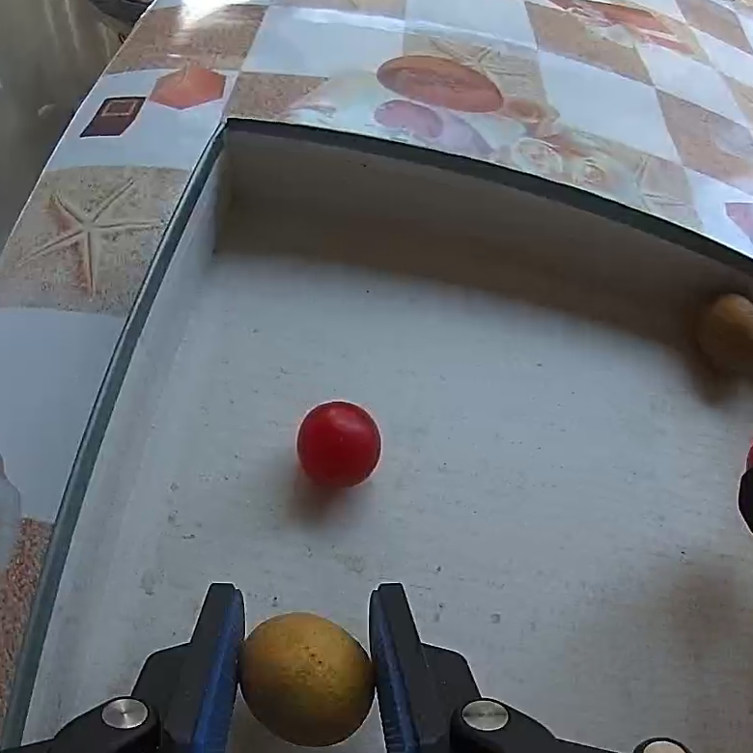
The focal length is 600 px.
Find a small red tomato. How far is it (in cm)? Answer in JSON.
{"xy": [336, 439], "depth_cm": 13.5}
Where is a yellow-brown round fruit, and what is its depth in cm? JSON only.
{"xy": [309, 683], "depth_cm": 10.4}
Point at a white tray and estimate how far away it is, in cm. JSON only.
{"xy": [550, 496], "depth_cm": 14.9}
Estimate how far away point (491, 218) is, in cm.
16.4
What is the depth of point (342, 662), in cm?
10.7
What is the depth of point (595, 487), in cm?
15.1
